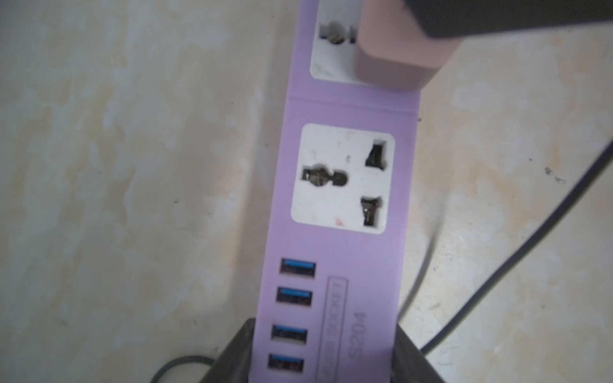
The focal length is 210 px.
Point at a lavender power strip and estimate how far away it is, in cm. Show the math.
Position in the image: (335, 245)
Edge pixels: (274, 190), (408, 205)
Size in pixels = √((408 - 274)² + (205 - 190)²) = 135 px
True size ≈ 4.3 cm
Distance from the camera = focal length · true size / size in pixels = 210 · 4.3 / 135 = 6.7 cm
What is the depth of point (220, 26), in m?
0.106
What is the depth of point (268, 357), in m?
0.069
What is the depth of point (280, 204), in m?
0.070
